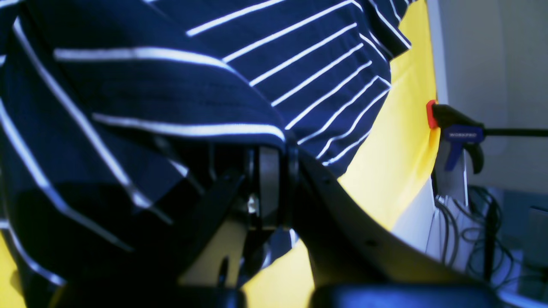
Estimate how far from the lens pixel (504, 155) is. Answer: 50.4 cm
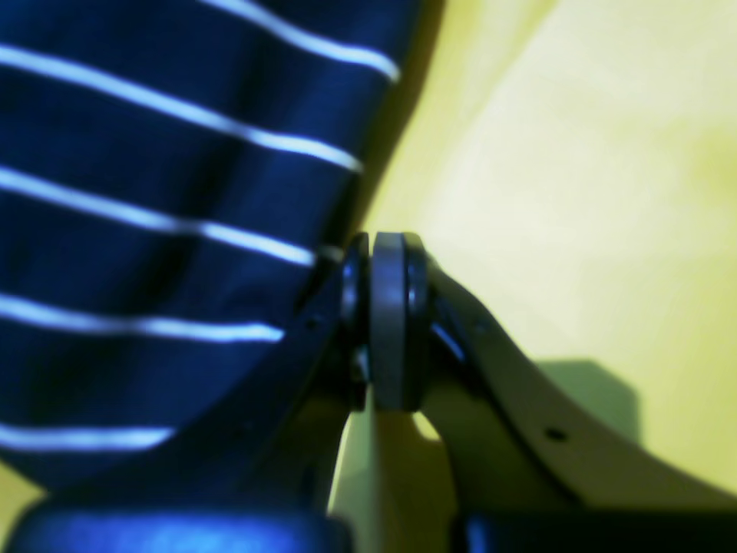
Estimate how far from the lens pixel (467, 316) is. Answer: 8.4 cm
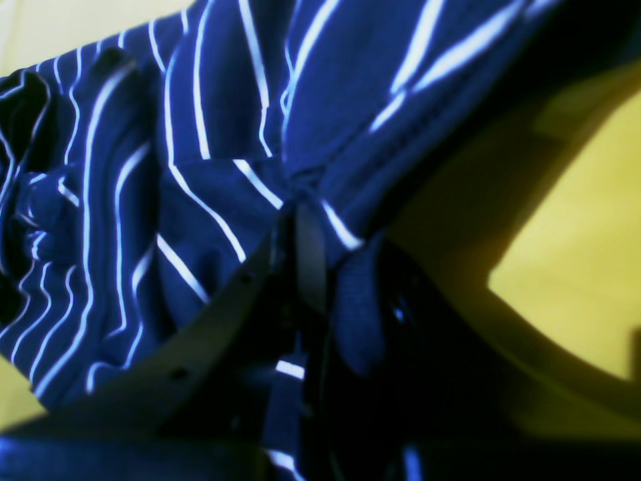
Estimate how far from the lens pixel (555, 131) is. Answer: 10.4 cm
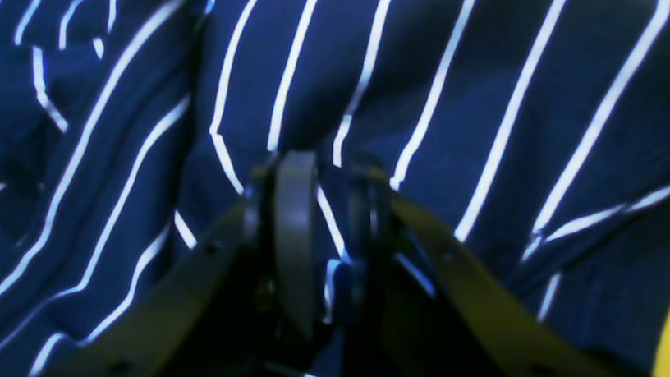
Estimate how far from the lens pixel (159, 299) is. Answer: 7.0 cm
